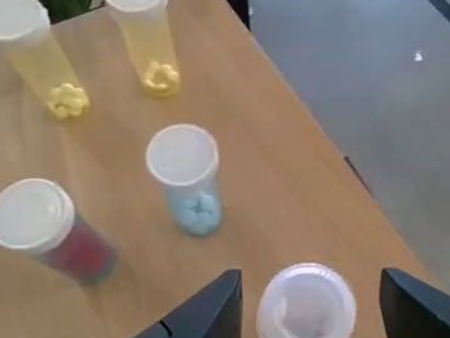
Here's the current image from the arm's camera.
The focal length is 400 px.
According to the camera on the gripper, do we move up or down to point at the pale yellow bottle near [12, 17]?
Up
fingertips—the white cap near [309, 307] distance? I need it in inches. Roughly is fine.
About 1 inch
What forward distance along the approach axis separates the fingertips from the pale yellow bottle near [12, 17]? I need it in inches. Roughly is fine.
About 3 inches
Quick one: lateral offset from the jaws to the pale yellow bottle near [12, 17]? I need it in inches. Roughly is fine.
Left by 5 inches
